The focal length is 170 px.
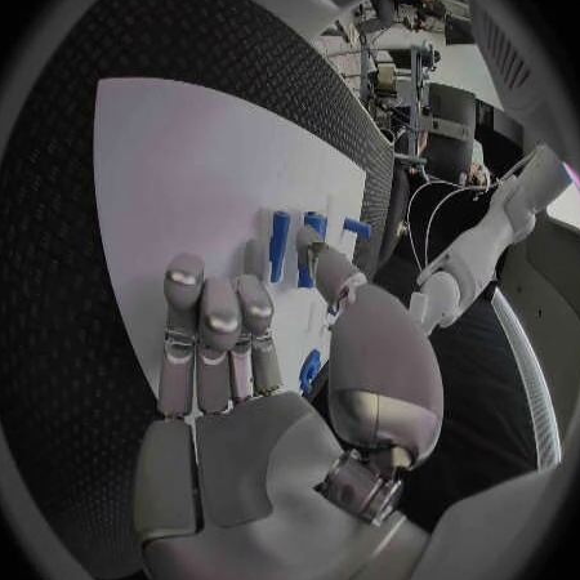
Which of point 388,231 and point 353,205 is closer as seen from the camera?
point 353,205

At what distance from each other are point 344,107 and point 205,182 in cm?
22.3

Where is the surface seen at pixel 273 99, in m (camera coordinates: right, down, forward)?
(-0.012, -0.123, 0.108)

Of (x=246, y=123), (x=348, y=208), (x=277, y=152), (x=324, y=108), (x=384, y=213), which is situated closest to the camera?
(x=246, y=123)

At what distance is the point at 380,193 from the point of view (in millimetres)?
441

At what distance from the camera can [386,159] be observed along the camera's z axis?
40.8cm

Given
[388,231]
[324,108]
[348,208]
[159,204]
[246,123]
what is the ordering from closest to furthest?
[159,204], [246,123], [324,108], [348,208], [388,231]

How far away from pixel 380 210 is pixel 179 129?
557 millimetres

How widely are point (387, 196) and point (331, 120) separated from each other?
46.5 cm

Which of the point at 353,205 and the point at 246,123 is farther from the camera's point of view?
the point at 353,205

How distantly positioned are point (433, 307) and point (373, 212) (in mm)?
243

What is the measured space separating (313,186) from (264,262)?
0.089m

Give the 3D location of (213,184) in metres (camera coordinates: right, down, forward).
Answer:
(-0.048, -0.054, 0.096)

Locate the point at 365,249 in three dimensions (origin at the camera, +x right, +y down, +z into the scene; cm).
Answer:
(20.3, -8.7, 43.6)

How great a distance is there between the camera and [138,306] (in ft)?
0.256

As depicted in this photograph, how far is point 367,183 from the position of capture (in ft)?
1.066

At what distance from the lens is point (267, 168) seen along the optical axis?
123 mm

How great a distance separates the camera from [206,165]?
0.088 meters

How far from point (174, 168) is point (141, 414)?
14.6 centimetres

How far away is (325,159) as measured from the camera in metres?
0.179

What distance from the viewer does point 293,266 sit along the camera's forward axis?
185mm

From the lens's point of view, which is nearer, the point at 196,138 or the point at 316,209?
the point at 196,138

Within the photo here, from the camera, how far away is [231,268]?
125 mm
